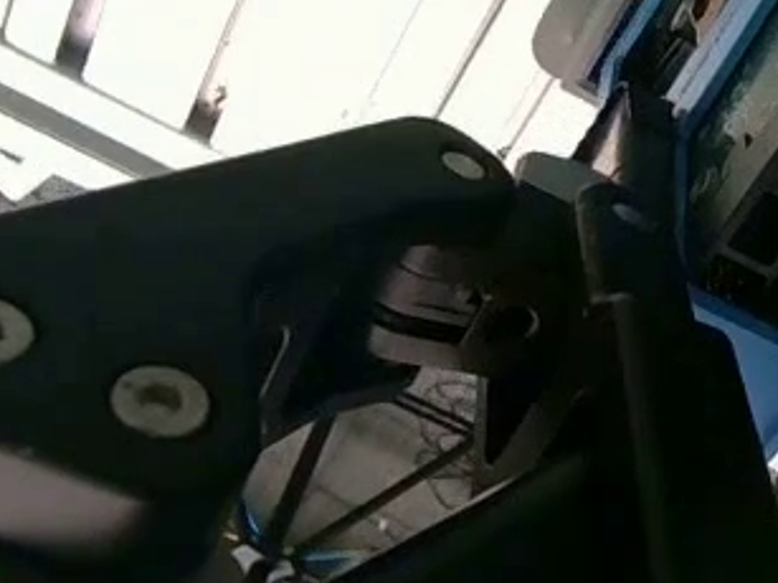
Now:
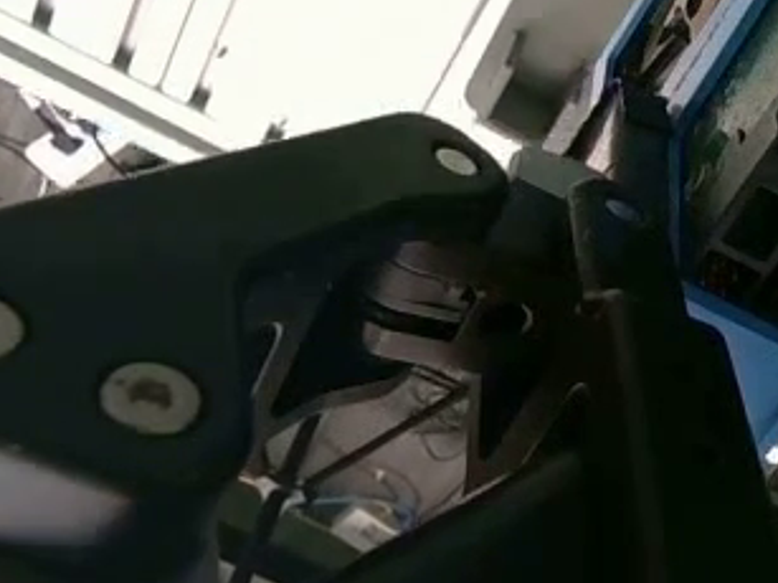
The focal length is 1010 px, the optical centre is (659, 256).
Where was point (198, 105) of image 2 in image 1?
[74, 67]
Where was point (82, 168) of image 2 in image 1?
[31, 180]
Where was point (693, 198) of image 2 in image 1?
moved
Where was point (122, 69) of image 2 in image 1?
out of view
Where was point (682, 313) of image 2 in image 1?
on the gripper
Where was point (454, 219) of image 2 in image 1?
on the gripper
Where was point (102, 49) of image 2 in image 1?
out of view
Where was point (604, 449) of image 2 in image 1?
on the gripper
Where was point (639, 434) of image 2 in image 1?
on the gripper
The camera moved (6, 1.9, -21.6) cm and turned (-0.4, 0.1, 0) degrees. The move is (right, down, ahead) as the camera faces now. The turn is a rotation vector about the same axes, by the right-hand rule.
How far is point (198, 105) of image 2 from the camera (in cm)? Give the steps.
In image 1: (74, 67)
Lens distortion: small
With the camera's turn undone = (74, 67) rotated by (0.4, -0.1, 0) degrees = (71, 59)
Parallax in x = 71 - 198 = -127 px
Pixels from centre = 71 - 659 = -588 px
Depth = (focal length * move right - pixels from centre * move ahead) / parallax = (1010 * 6 - (-588) * (-21.6)) / (-127) = (6060 - 12700.8) / (-127) = -6640.8 / (-127) = 52.3 cm
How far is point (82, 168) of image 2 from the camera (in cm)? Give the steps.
In image 1: (31, 180)
Lens distortion: too large to triangulate
Depth ~ 144.8 cm
